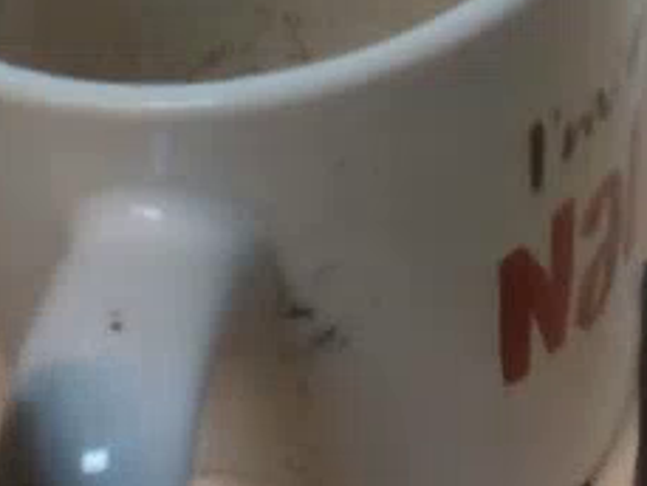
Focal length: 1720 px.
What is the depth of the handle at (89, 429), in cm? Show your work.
Actual size ≈ 1.5 cm
Edges: (6, 409), (189, 455)
Apparent size = √((189 - 6)² + (455 - 409)²) = 189 px
Distance = focal length · actual size / apparent size = 1720 · 1.5 / 189 = 13.7 cm
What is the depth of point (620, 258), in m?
0.19
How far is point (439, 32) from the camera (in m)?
0.14
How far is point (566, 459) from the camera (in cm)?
20.3
